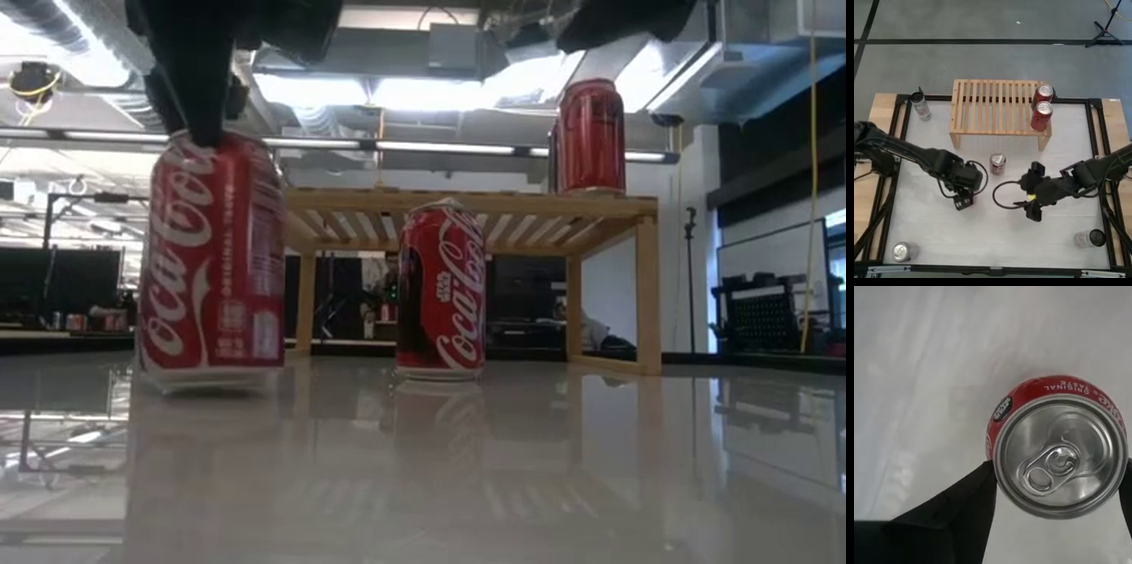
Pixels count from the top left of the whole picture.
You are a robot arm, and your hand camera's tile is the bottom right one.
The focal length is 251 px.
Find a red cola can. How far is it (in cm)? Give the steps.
Pixel: (1059, 444)
Edges: (1056, 376), (1056, 518)
Size in the image = 518 - 376 = 142 px
True size ≈ 5.6 cm
Distance = focal length · true size / size in the image = 251 · 5.6 / 142 = 9.9 cm
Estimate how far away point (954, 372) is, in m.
0.21
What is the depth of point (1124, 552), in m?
0.28
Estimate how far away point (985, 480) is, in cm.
8.5
